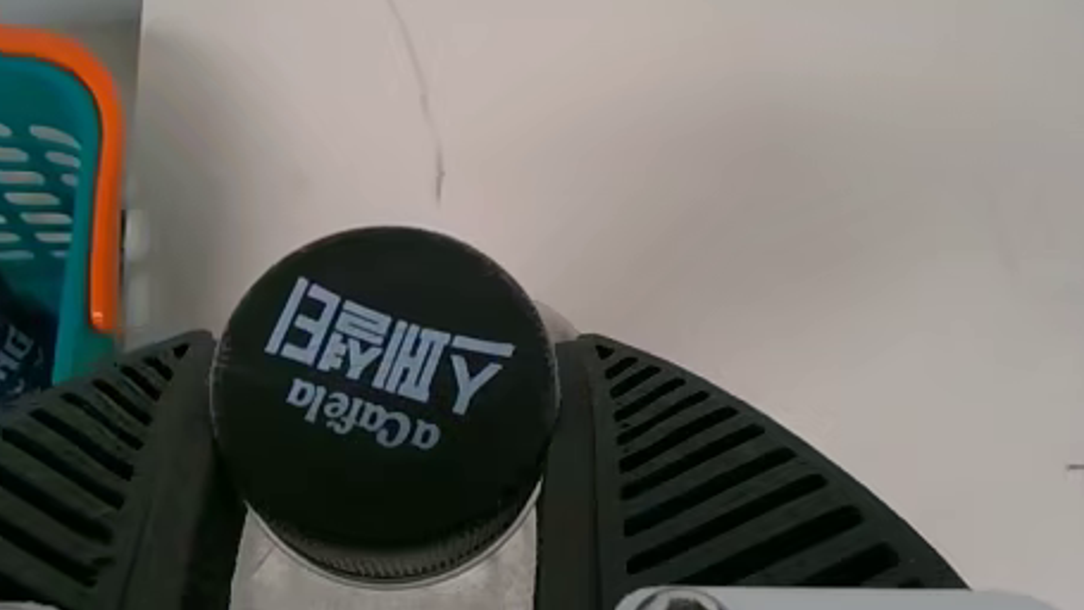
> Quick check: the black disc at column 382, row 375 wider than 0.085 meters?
No
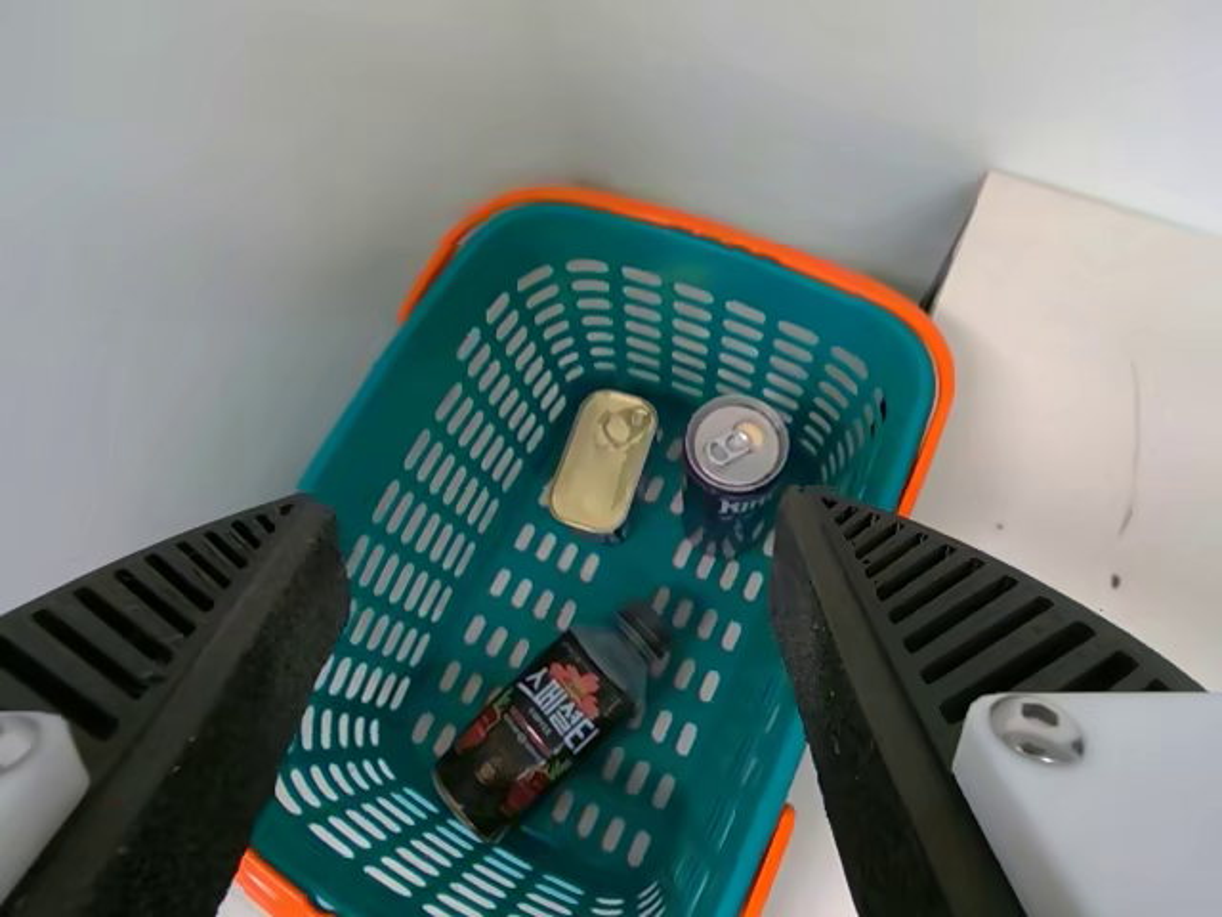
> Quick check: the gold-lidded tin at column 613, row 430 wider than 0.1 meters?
No
